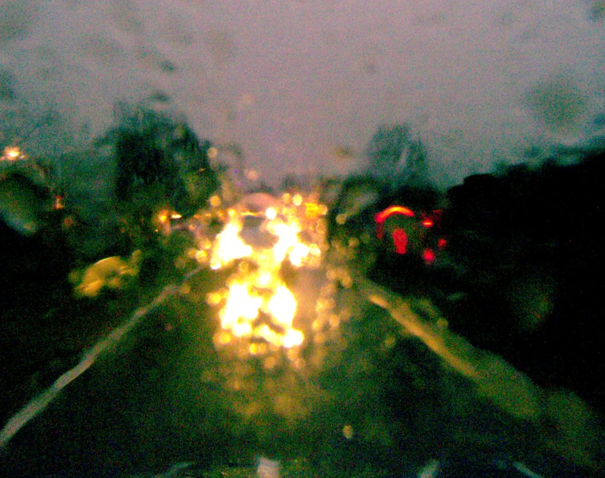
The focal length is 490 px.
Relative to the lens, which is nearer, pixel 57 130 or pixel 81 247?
pixel 81 247

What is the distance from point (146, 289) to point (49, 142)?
983 cm

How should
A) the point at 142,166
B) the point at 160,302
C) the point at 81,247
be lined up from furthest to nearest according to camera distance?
the point at 142,166
the point at 81,247
the point at 160,302

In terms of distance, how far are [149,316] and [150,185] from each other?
16.6 meters

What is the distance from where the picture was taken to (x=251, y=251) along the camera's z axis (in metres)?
12.0

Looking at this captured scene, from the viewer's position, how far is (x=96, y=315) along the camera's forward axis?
834 centimetres

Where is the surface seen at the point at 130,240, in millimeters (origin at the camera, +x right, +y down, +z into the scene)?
(-5369, 54, 14792)

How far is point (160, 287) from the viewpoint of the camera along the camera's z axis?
448 inches

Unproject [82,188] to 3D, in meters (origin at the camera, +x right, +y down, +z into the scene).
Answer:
(-4.76, -1.08, 10.14)

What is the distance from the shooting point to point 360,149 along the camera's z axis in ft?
36.5

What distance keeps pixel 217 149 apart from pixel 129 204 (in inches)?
818

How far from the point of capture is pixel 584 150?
17715 millimetres

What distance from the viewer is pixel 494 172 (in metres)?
25.6

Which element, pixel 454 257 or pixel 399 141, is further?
pixel 454 257

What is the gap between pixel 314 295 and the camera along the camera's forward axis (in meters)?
9.49

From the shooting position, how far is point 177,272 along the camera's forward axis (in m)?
13.7

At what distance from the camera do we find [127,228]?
48.0 ft

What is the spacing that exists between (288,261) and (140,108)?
14561mm

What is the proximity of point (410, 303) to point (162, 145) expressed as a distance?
16274 mm

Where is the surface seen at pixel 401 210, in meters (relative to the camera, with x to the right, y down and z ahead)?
(2.14, -0.64, 10.80)

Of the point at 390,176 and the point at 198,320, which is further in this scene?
the point at 390,176

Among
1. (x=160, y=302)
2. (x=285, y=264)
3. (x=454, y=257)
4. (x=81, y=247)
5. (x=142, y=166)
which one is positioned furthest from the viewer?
(x=454, y=257)

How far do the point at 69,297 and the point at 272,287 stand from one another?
6039 millimetres
